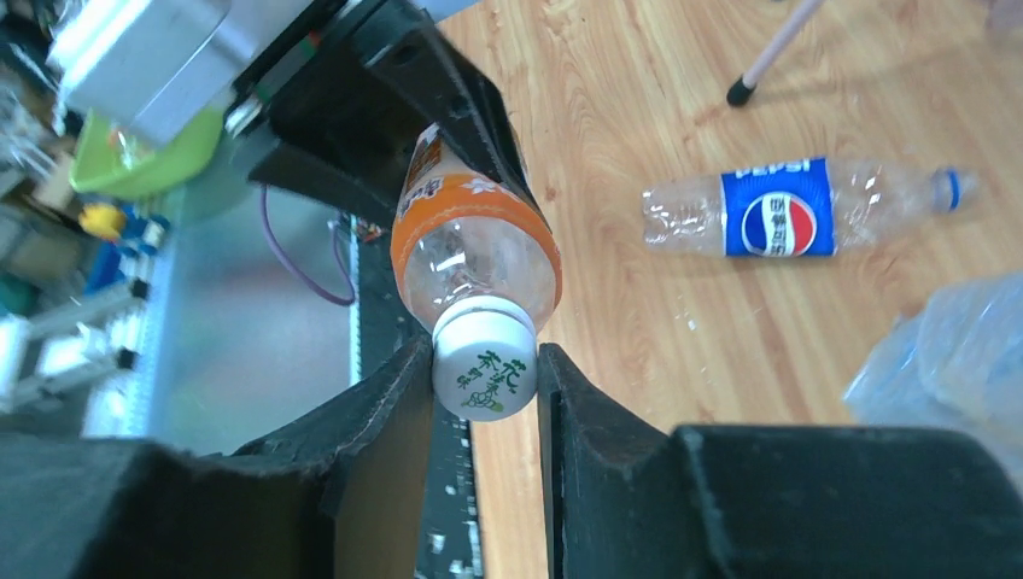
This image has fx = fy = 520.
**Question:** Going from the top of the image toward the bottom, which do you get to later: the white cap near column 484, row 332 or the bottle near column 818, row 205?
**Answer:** the white cap

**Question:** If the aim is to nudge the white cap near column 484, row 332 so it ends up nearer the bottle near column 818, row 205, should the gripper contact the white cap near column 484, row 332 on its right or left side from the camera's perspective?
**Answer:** left

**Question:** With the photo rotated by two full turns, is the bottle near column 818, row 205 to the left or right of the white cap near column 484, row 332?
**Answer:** right

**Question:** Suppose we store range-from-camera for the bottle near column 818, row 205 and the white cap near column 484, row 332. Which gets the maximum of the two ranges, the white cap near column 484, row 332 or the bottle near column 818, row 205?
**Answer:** the bottle

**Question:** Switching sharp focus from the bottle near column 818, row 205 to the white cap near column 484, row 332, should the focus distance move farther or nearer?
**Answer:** nearer

